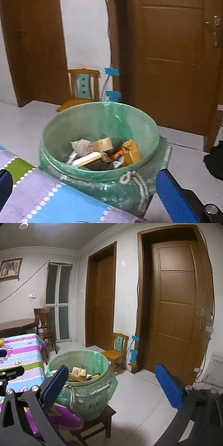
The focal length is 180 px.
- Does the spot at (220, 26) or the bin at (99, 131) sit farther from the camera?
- The spot at (220, 26).
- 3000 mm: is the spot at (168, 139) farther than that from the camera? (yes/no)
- No.
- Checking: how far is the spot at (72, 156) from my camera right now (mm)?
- Around 397 mm.
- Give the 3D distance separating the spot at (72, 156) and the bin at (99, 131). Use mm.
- Around 100 mm.
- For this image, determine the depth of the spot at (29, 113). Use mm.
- Around 1782 mm.
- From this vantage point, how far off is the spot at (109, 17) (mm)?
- Around 1093 mm.
